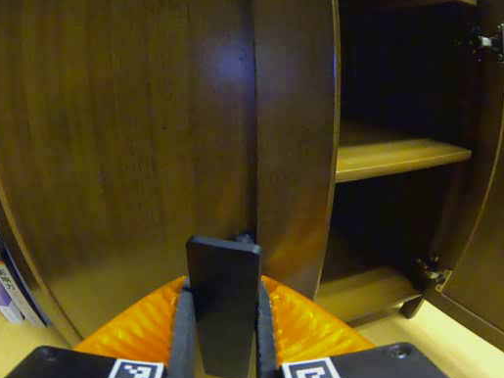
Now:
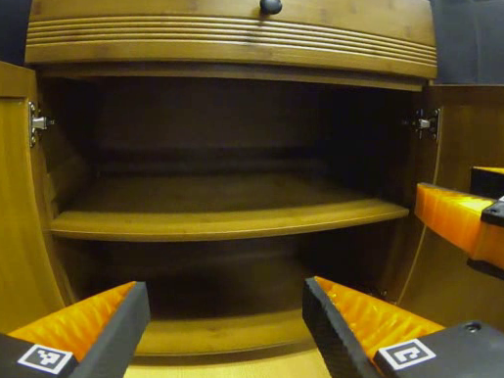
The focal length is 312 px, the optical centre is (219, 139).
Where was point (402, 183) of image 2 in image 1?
[460, 119]
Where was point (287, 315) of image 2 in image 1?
[321, 291]
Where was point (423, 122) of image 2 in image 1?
[483, 41]
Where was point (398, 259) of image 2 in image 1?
[454, 218]
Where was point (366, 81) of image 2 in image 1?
out of view
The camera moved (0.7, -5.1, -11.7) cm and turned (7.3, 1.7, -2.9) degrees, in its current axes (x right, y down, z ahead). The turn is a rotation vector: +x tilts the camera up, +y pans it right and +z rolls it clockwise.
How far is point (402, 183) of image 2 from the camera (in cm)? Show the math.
In image 1: (460, 119)
Lens distortion: too large to triangulate
Depth ≈ 45.3 cm
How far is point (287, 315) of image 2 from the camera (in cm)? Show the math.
In image 1: (321, 291)
Lens distortion: too large to triangulate
Depth ≈ 55.3 cm
